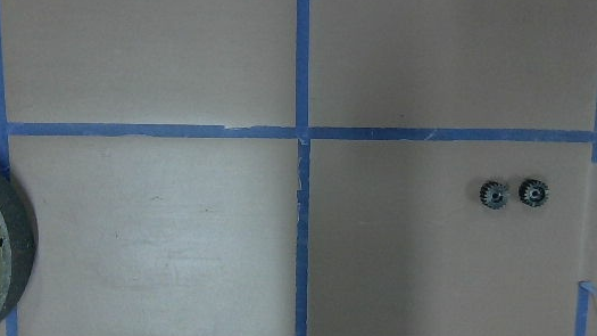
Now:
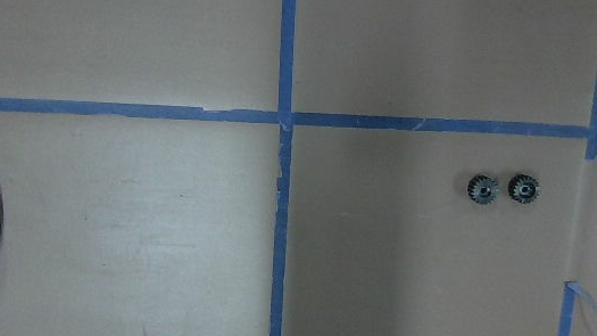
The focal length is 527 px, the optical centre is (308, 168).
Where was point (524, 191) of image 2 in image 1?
[534, 195]
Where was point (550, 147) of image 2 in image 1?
[558, 152]
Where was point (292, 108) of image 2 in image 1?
[309, 123]
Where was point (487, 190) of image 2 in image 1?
[498, 195]
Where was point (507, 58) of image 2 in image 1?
[512, 69]
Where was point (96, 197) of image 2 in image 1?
[125, 215]
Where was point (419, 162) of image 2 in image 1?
[432, 170]
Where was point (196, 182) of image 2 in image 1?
[220, 197]
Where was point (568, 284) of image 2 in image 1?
[581, 284]
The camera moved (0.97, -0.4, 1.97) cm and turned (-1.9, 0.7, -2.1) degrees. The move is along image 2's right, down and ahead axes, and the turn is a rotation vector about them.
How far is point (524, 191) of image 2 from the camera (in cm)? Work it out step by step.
Same point in image 1: (534, 195)
Lens distortion: small
With the camera's turn undone = (534, 195) rotated by (1.9, -0.7, 2.1) degrees = (525, 185)
Shift in y = 185 − 191 = -6 px, too small to triangulate
Depth ≈ 41.3 cm
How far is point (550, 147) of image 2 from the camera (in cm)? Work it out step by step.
Same point in image 1: (558, 152)
Lens distortion: small
With the camera's turn undone = (558, 152) rotated by (1.9, -0.7, 2.1) degrees = (551, 144)
Shift in y = 144 − 147 = -3 px, too small to triangulate
Depth ≈ 41.4 cm
